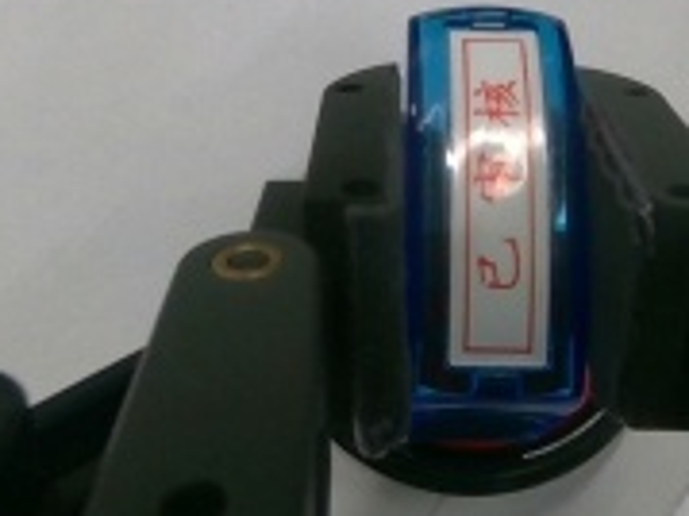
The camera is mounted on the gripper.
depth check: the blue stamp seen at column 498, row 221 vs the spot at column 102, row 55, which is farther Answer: The spot at column 102, row 55.
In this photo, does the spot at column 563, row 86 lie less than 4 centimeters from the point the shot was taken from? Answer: No.
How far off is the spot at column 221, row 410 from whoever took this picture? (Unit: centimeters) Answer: Approximately 6.3 centimeters.
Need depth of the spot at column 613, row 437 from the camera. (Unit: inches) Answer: Approximately 5.4 inches.
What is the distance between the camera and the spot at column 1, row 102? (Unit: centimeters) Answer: Approximately 16.4 centimeters.
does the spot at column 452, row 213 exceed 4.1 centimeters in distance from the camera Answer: Yes.
